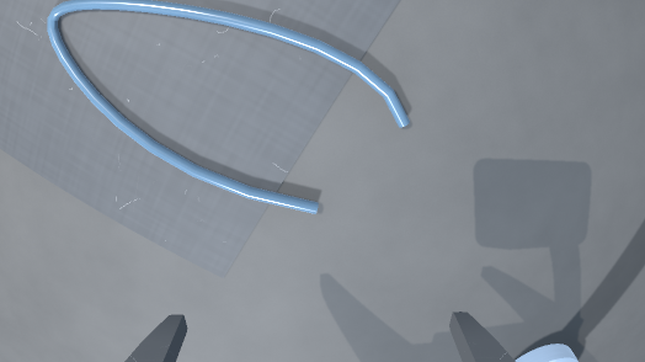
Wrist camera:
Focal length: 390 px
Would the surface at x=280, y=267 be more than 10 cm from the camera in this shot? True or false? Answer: true
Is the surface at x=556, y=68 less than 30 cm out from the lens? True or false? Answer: true
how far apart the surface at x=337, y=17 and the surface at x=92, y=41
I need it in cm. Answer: About 13.1 cm.
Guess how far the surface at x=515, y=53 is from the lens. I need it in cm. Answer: That's 18.5 cm.
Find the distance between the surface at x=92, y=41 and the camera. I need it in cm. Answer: Maybe 17.4 cm.
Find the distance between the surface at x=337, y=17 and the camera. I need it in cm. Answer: Somewhere near 17.6 cm.
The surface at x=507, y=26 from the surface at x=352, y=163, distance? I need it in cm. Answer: About 11.4 cm apart.
